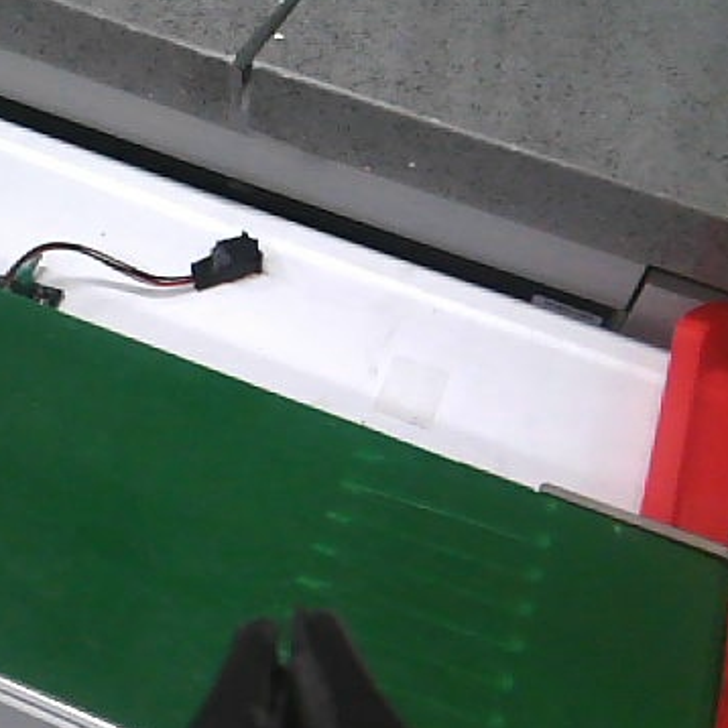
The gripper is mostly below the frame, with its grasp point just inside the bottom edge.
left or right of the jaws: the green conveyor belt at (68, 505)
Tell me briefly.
I'd say left.
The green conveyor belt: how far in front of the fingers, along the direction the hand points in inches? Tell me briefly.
Roughly 9 in ahead of the tips.
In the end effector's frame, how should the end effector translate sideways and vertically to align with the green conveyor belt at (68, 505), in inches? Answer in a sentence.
It's 3 in left and 3 in down in the gripper's frame.
